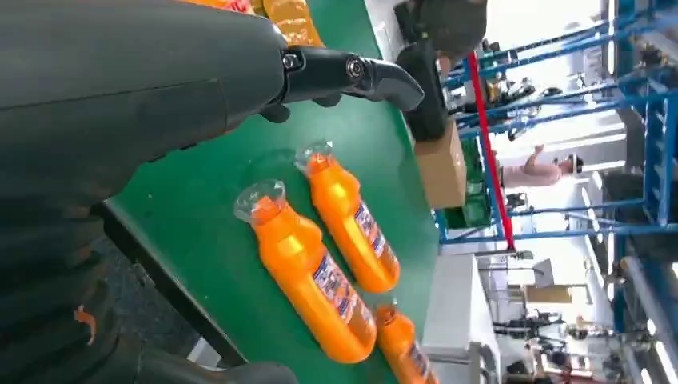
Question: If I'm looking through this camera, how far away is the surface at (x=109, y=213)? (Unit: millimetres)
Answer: 262mm

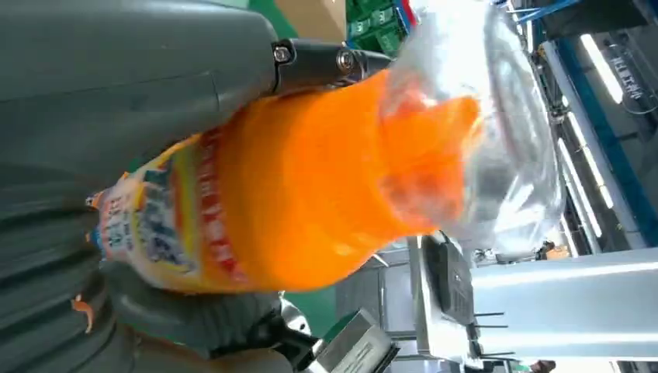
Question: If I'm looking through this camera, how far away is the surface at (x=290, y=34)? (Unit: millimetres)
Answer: 852mm

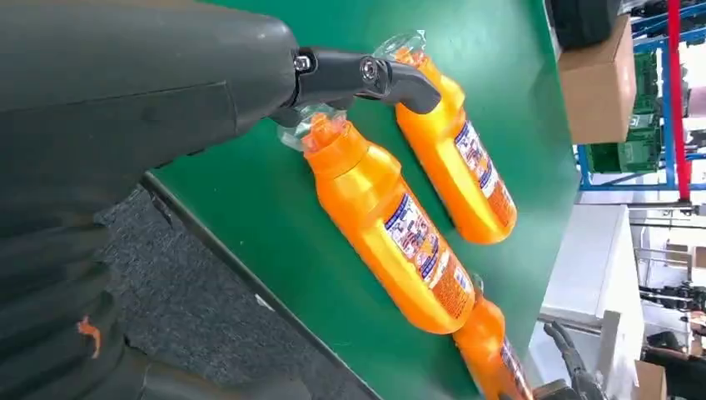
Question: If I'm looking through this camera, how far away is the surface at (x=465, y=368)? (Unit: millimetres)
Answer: 536mm

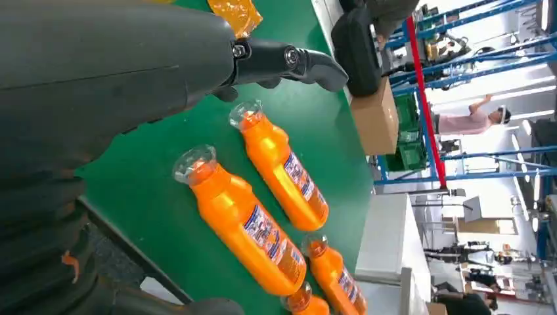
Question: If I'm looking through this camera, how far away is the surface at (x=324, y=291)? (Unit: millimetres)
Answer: 636mm

